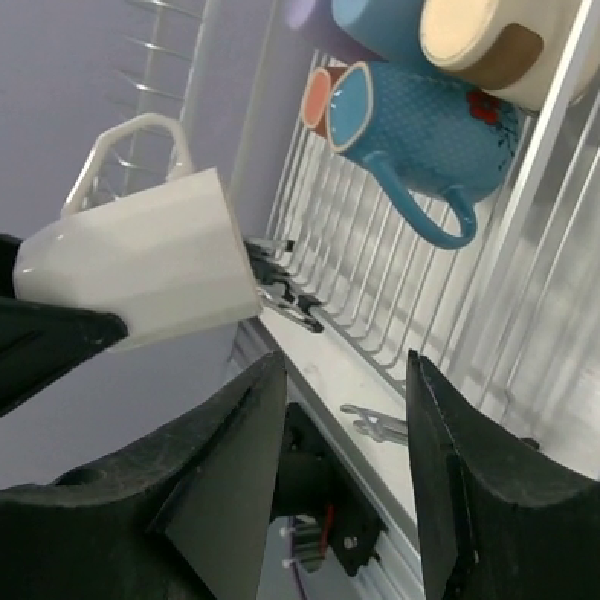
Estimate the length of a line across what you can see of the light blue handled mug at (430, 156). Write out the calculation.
True size ≈ 11.9 cm
Endpoints: (328, 110), (498, 187)
Size in the image = √((498 - 328)² + (187 - 110)²) = 187 px
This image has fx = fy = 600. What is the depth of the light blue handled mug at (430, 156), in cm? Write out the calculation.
Distance = focal length · true size / size in the image = 600 · 11.9 / 187 = 38.2 cm
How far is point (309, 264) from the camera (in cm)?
68.8
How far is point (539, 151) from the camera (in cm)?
30.8
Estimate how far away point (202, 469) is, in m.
0.079
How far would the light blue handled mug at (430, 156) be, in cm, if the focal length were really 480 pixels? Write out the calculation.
Distance = focal length · true size / size in the image = 480 · 11.9 / 187 = 30.5 cm
